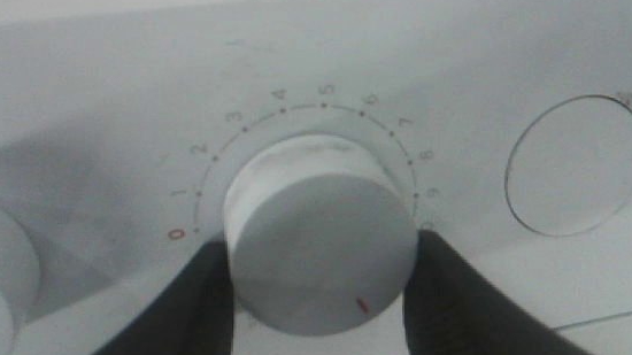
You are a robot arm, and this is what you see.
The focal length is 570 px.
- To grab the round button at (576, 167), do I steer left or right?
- Right!
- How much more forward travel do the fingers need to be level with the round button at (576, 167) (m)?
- Something like 0.016 meters.
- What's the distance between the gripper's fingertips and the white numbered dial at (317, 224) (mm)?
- 20 millimeters away.
